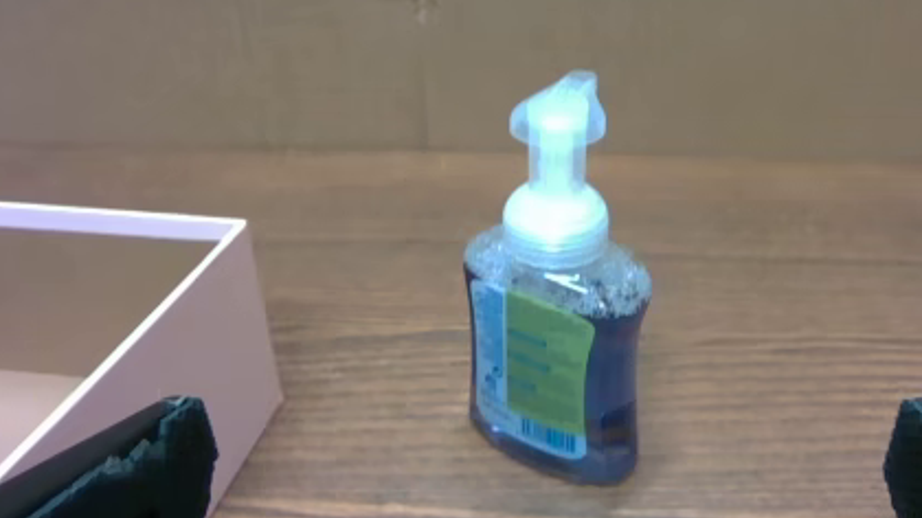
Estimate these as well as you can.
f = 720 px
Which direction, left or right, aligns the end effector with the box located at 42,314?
left
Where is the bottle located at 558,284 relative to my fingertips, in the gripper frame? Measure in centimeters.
0.6 right, then 8.0 down, then 16.3 forward
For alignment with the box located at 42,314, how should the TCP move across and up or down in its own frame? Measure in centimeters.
24.7 left, then 13.4 down
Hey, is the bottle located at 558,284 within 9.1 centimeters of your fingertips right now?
nope
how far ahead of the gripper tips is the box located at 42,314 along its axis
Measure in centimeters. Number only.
21.5
